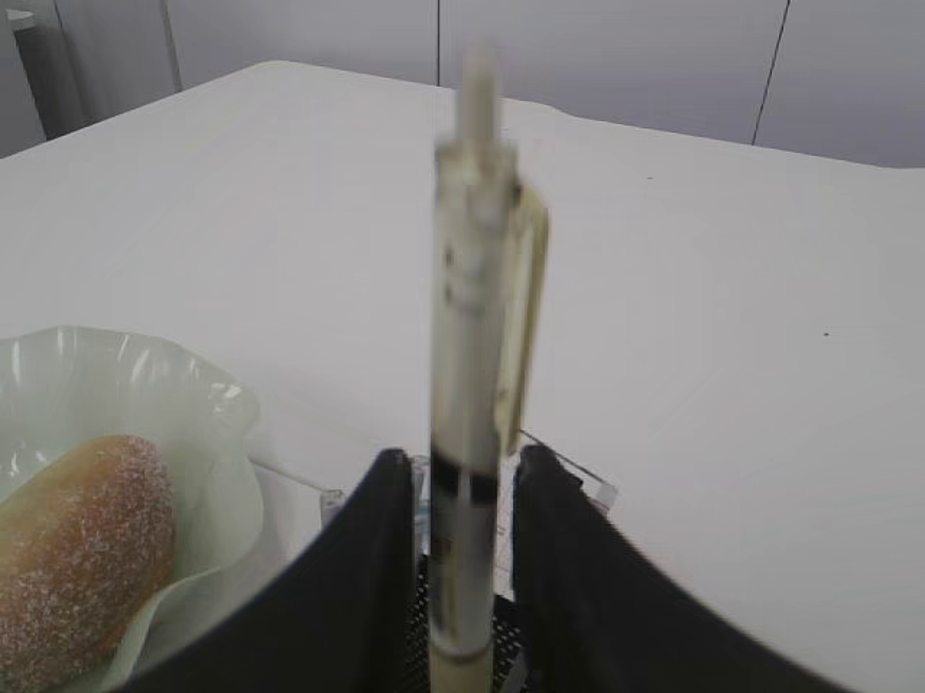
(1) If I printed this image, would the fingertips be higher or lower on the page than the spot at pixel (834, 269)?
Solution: lower
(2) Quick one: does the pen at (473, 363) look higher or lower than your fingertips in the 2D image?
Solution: higher
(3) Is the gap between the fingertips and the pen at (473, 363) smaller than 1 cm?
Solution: no
